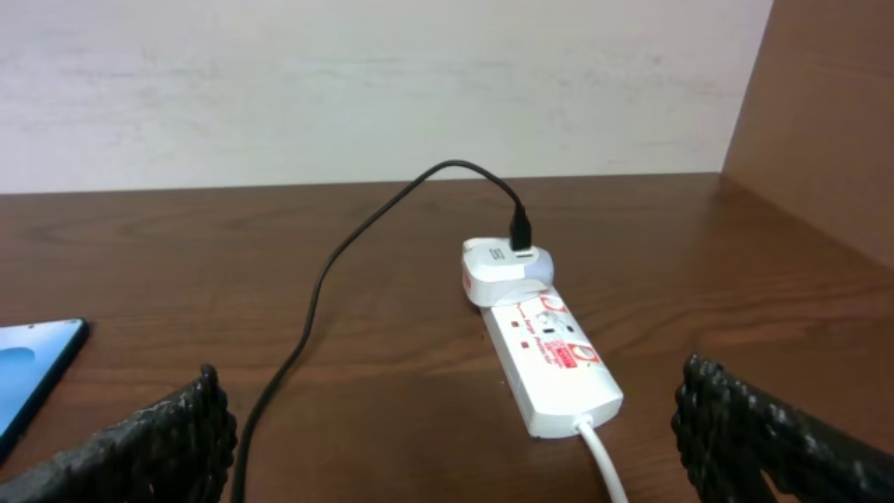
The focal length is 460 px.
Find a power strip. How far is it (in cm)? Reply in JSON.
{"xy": [566, 390], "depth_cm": 28.7}
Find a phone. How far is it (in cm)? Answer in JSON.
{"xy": [42, 344], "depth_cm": 32.5}
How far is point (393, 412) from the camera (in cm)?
29.7
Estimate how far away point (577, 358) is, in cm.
31.0
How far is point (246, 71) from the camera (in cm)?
52.3
